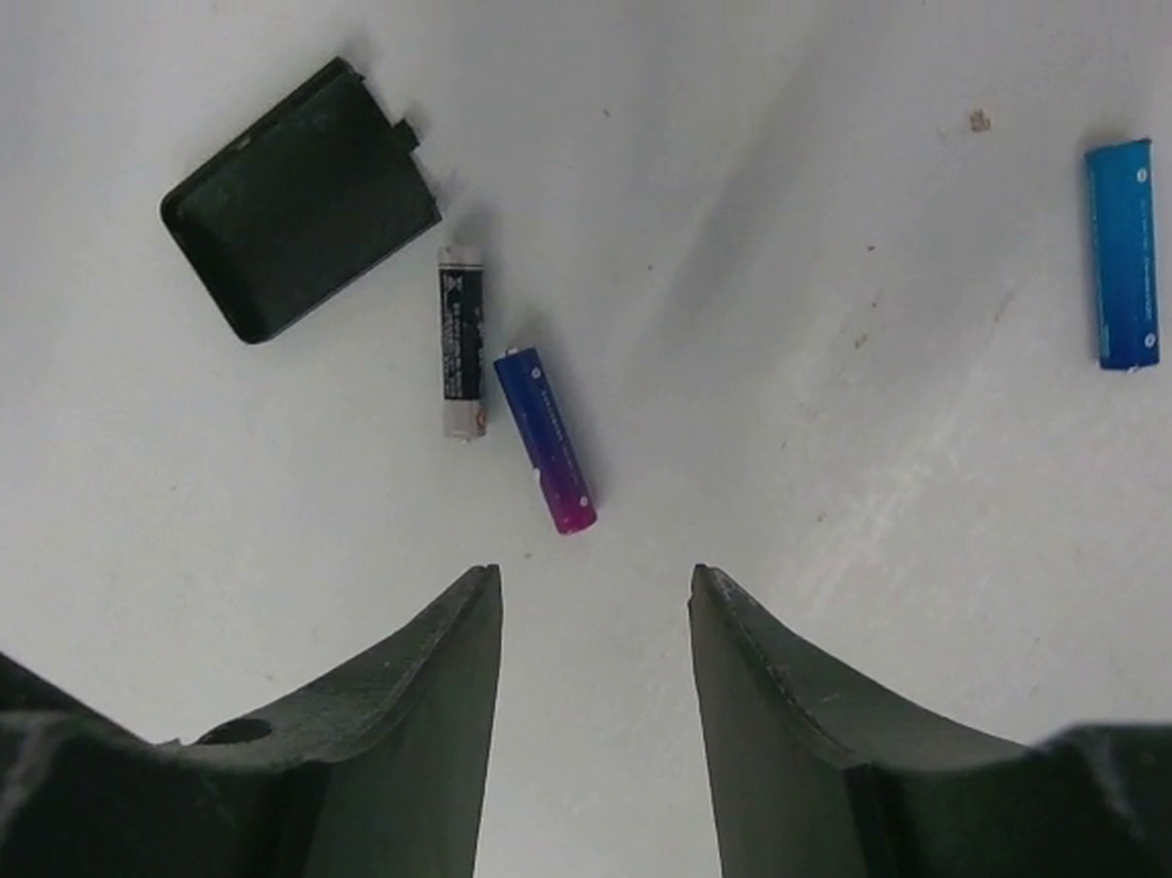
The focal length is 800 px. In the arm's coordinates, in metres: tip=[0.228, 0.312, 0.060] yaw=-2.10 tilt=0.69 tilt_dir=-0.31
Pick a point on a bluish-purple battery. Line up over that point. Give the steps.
Bluish-purple battery: pixel (545, 439)
Going straight down, the gripper lands at: (628, 523)
Offset right in the picture ~ -0.017 m
Offset up in the picture ~ 0.021 m
Picture right, in the arm's axes = (cos(yaw), sin(yaw)) = (cos(-2.10), sin(-2.10)) = (-0.505, -0.863)
Picture up, in the arm's axes = (-sin(yaw), cos(yaw)) = (0.863, -0.505)
Move = offset right * picture right + offset up * picture up = -0.017 * (-0.505, -0.863) + 0.021 * (0.863, -0.505) = (0.027, 0.004) m
New position = tip + move = (0.228, 0.312) + (0.027, 0.004) = (0.255, 0.316) m
Distance to move = sqrt(0.027**2 + 0.004**2) = 0.027 m
Lined up already (within 0.02 m)? 0.027 >= 0.02, so no
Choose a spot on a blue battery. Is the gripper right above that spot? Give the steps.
Blue battery: pixel (1122, 251)
Going straight down, the gripper lands at: (628, 523)
Offset right in the picture ~ 0.098 m
Offset up in the picture ~ 0.060 m
Picture right, in the arm's axes = (cos(yaw), sin(yaw)) = (cos(-2.10), sin(-2.10)) = (-0.505, -0.863)
Picture up, in the arm's axes = (-sin(yaw), cos(yaw)) = (0.863, -0.505)
Move = offset right * picture right + offset up * picture up = 0.098 * (-0.505, -0.863) + 0.060 * (0.863, -0.505) = (0.002, -0.115) m
New position = tip + move = (0.228, 0.312) + (0.002, -0.115) = (0.230, 0.197) m
Distance to move = sqrt(0.002**2 + (-0.115)**2) = 0.115 m
Lined up (within 0.02 m)? 0.115 >= 0.02, so no
